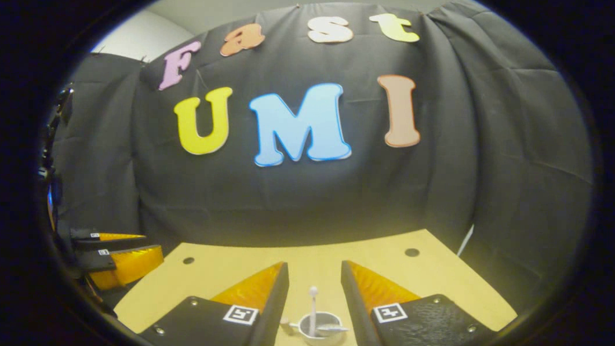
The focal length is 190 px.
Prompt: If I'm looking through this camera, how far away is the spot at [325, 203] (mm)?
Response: Depth: 637 mm.

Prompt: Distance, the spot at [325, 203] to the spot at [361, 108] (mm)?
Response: Looks like 391 mm.

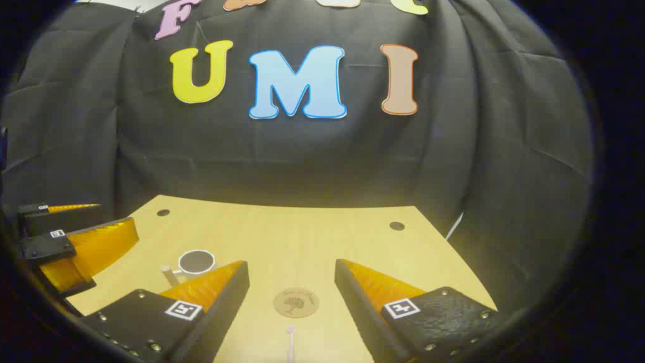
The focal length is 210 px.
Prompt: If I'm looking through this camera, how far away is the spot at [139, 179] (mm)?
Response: Depth: 773 mm.

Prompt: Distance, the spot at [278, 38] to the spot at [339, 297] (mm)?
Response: Looks like 914 mm.

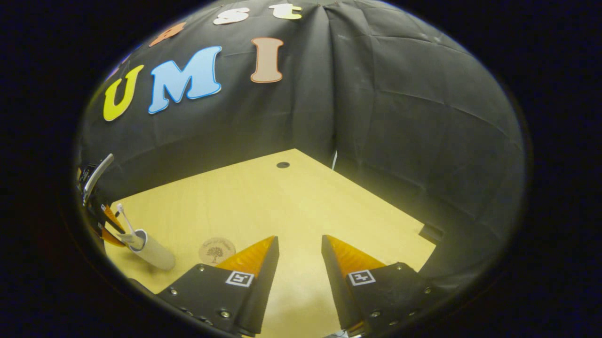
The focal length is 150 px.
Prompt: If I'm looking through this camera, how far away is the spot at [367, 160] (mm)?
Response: Depth: 545 mm.

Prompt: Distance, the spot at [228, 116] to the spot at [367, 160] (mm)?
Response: Looks like 594 mm.

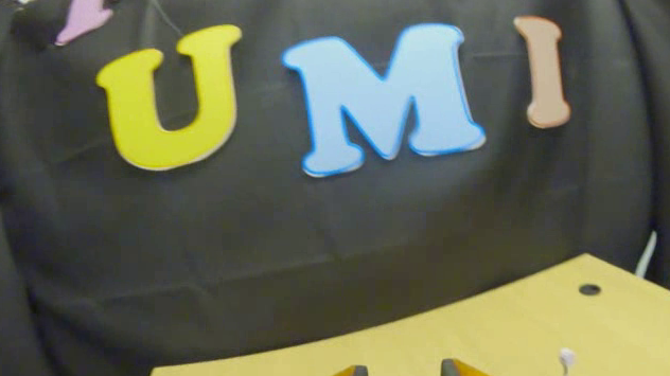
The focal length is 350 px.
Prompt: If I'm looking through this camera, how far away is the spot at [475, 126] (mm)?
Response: Depth: 695 mm.

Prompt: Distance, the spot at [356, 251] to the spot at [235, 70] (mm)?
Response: Looks like 523 mm.

